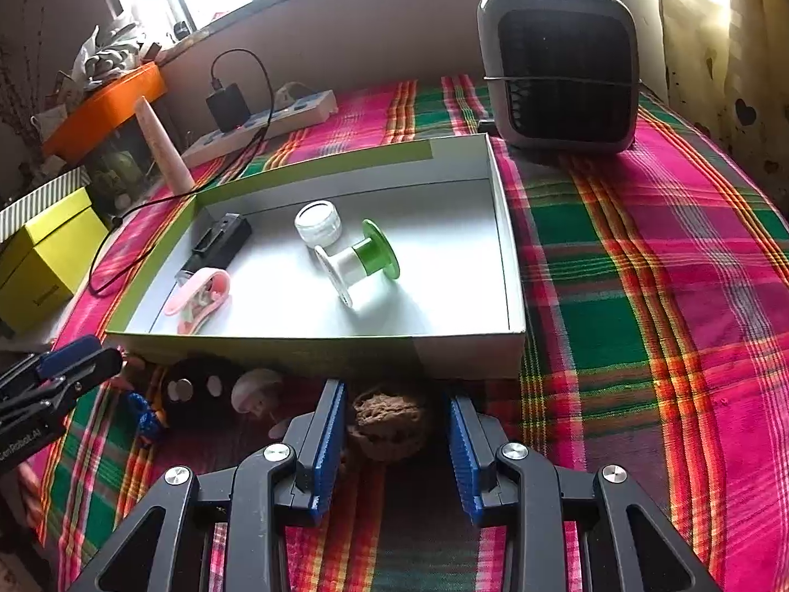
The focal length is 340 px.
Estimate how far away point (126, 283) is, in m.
0.269
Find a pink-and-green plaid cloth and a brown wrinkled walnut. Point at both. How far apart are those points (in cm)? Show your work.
Pink-and-green plaid cloth: pixel (680, 359), depth ≈ 11.0 cm
Brown wrinkled walnut: pixel (392, 424), depth ≈ 10.7 cm
Gap across the image ≈ 13.0 cm
Depth gap = 11.0 - 10.7 = 0.3 cm
Distance = sqrt(gap across the image^2 + depth gap^2) = sqrt(13.0^2 + 0.3^2) = 13.0 cm
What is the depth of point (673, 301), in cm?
12.7
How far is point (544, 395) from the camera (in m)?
0.121
